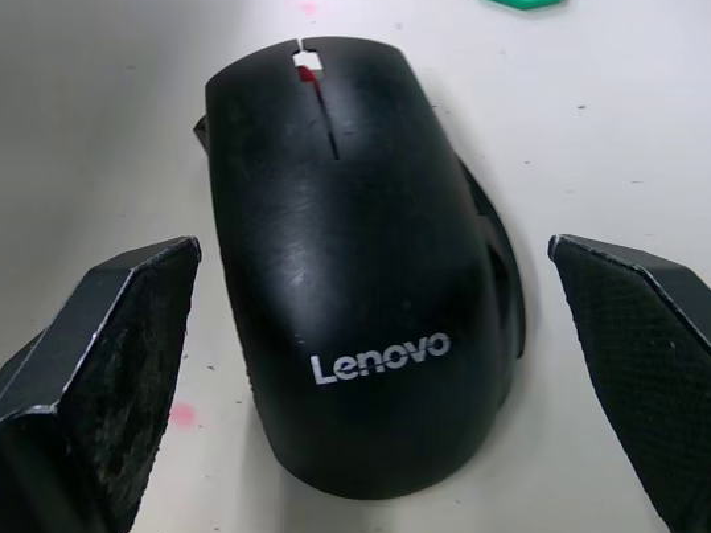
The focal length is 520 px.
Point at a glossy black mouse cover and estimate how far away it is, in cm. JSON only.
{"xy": [374, 288], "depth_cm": 10.4}
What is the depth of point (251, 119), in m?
0.134
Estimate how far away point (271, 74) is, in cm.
14.1
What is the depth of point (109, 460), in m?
0.063
